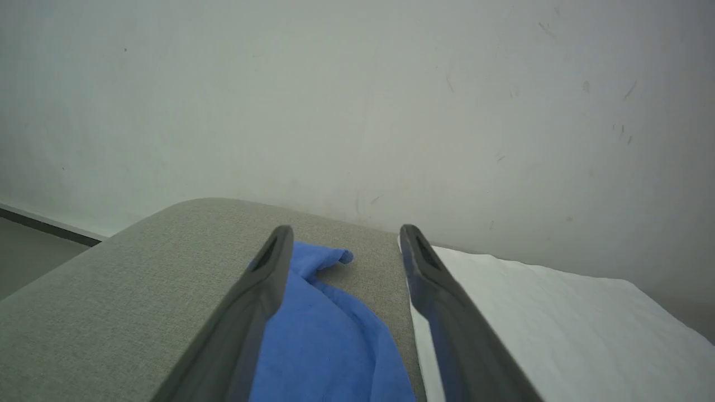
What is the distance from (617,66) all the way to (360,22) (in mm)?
392

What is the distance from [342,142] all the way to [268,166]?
6.81 inches

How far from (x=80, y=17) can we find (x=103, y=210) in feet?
1.642

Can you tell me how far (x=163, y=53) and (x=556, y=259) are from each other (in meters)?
0.869

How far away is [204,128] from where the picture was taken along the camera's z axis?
58.6 cm

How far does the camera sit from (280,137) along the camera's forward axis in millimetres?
555

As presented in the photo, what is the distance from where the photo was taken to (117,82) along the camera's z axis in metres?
0.587

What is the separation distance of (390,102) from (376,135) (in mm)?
62

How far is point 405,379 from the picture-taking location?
0.185m

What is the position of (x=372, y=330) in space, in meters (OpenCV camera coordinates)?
(0.014, 0.107, 0.221)

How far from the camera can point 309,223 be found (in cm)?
43.0

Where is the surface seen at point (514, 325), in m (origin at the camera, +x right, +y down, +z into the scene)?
(0.157, 0.127, 0.269)

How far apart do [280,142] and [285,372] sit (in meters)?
0.442

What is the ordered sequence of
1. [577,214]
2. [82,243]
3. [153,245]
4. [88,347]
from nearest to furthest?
[88,347] → [153,245] → [577,214] → [82,243]

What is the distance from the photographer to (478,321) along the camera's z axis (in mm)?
67

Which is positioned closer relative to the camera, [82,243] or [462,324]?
[462,324]

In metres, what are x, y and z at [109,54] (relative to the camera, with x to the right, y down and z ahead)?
(-0.521, -0.301, 0.564)

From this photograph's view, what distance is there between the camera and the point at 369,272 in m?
0.321

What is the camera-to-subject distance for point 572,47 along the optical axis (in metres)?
0.391

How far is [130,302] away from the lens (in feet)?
0.818

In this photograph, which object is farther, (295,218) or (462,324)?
(295,218)

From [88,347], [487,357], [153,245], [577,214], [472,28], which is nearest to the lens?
[487,357]

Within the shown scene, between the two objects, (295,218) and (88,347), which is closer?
(88,347)
